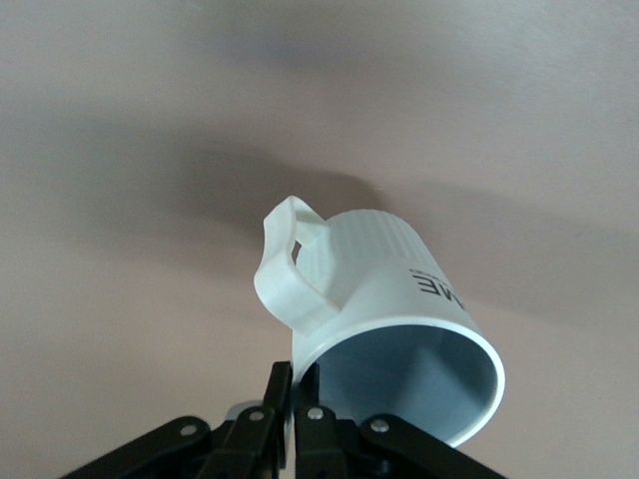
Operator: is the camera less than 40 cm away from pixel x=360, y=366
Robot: yep
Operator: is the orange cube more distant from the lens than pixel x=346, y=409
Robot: no orange cube in this image
